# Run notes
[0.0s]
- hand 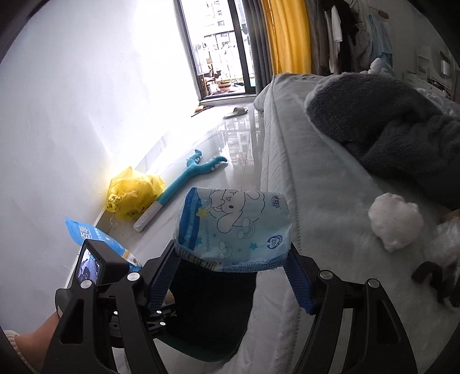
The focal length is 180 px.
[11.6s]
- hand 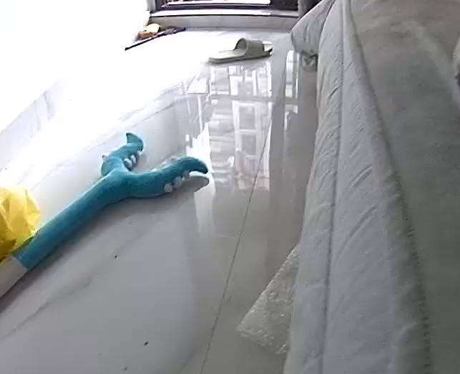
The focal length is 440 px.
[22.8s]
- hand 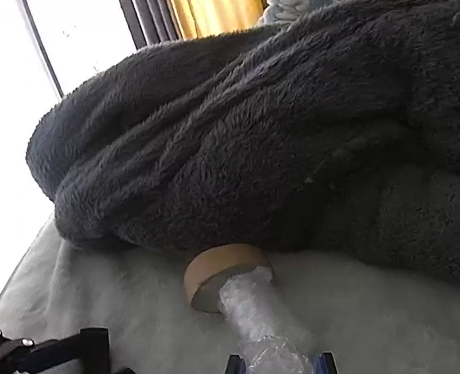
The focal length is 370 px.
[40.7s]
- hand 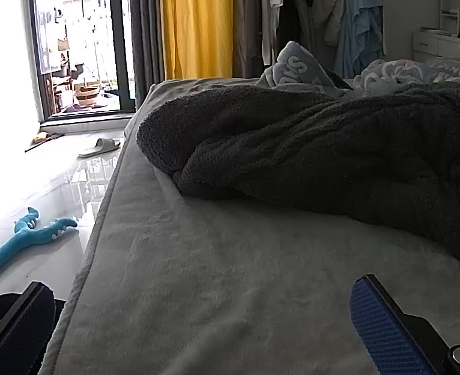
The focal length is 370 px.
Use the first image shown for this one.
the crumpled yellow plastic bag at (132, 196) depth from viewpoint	0.773 meters
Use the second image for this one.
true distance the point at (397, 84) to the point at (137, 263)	0.590 meters
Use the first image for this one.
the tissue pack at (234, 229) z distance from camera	0.109 meters
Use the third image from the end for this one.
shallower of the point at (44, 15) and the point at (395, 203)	the point at (395, 203)
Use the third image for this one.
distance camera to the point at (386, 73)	0.212 meters
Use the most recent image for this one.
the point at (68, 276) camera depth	1.053 meters
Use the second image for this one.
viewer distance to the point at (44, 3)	1.262 meters
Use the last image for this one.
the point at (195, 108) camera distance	0.577 meters
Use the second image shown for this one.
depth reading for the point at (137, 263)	0.808 meters
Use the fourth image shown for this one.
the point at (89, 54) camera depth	3.076 meters
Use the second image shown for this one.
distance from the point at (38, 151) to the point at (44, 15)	0.473 meters
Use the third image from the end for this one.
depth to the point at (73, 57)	1.474 meters
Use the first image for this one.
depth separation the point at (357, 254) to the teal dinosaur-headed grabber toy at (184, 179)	0.840 meters
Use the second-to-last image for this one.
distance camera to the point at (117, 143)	0.291 meters
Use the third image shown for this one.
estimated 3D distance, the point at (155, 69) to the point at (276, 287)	0.222 meters
